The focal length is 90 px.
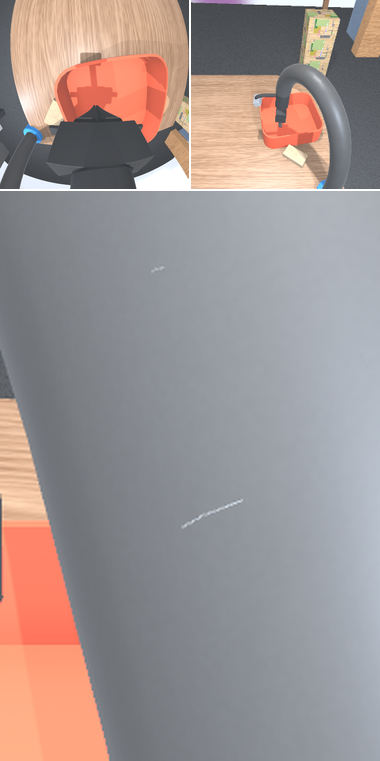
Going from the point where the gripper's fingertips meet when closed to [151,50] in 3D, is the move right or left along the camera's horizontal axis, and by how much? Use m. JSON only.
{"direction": "right", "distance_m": 0.183}

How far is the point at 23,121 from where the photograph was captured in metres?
1.018

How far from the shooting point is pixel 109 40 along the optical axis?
0.676ft

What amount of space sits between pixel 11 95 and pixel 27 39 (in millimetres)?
1171

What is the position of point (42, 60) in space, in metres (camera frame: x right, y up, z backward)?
(-0.142, 0.097, -0.207)

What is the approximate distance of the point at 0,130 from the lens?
0.969 m

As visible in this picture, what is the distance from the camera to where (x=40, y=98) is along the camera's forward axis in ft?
0.808

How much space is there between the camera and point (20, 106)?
0.923 meters

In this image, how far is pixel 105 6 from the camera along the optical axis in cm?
16.5

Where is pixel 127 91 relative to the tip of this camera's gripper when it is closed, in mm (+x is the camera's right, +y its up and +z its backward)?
(97, 33, -104)

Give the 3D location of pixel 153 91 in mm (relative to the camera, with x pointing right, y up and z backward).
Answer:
(177, 9, -228)

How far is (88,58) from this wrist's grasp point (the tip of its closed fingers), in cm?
13.6

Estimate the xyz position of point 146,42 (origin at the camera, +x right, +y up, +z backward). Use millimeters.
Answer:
(164, 160, -211)

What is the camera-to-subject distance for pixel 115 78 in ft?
0.796

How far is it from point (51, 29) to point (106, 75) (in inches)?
7.93

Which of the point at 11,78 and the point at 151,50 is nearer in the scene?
the point at 151,50

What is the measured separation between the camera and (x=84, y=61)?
22.1 centimetres

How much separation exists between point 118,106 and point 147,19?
31.0 cm

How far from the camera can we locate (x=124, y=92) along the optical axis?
26.0 centimetres

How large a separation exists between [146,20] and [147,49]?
0.101 meters

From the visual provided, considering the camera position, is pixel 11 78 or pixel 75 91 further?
pixel 11 78

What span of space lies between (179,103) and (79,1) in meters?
0.585

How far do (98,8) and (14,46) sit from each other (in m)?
0.284

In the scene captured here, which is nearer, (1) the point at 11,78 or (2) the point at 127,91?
(2) the point at 127,91
